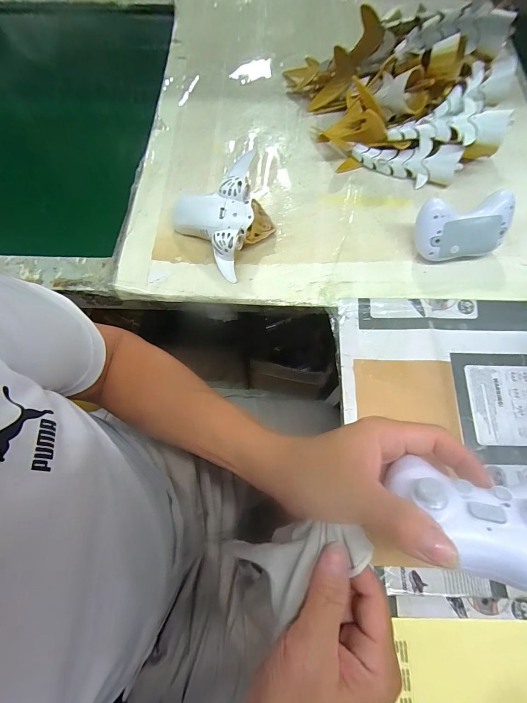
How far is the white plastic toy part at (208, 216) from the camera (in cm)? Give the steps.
Edges: (254, 151), (220, 273)
Actual span ≈ 15.2 cm
Apparent span = √((254 - 220)² + (273 - 151)²) = 127 px
Focal length ≈ 330 px
Distance = focal length × actual span / apparent span = 330 × 15.2 / 127 = 39.5 cm
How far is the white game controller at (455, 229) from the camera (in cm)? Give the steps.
Edges: (414, 231), (512, 220)
Actual span ≈ 12.2 cm
Apparent span = √((512 - 414)² + (231 - 220)²) = 99 px
Distance = focal length × actual span / apparent span = 330 × 12.2 / 99 = 40.7 cm
